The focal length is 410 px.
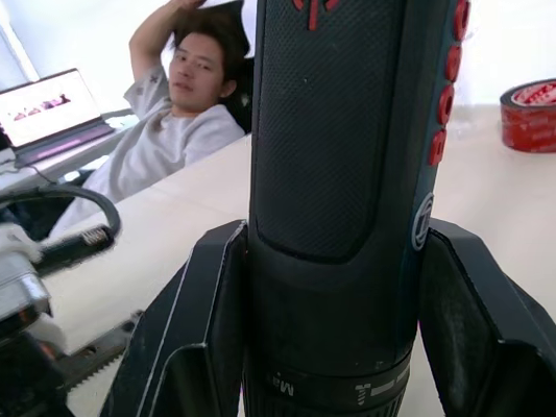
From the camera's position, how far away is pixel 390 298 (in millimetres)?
73

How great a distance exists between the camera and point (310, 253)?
0.071 metres

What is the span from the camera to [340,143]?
0.065 m

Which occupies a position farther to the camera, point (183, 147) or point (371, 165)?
point (183, 147)

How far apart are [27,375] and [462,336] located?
13.5 cm

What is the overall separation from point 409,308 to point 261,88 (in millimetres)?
49

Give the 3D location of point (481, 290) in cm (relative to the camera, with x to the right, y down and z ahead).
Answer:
(3.2, 1.3, 6.1)

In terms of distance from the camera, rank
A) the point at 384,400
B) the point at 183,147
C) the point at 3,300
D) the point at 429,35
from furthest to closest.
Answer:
the point at 183,147, the point at 3,300, the point at 384,400, the point at 429,35

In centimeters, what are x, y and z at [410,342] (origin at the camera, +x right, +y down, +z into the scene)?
(2.7, 2.8, 8.2)

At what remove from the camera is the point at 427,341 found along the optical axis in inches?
3.01

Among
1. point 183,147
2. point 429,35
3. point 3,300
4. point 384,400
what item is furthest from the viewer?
point 183,147

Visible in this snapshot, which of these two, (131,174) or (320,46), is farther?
(131,174)

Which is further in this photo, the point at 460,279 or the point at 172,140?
the point at 172,140

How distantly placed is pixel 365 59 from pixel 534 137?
441 mm

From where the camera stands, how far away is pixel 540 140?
41.0 cm

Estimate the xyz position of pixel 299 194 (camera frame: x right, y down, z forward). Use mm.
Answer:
(4, -2, 69)

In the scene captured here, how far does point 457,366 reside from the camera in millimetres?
64

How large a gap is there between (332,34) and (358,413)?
71 millimetres

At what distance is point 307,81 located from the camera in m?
0.064

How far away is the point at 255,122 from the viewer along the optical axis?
2.89 inches

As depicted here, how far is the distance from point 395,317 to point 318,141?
3.6 centimetres

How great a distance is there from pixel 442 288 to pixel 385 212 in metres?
0.018

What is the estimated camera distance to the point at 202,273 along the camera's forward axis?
6.9 centimetres
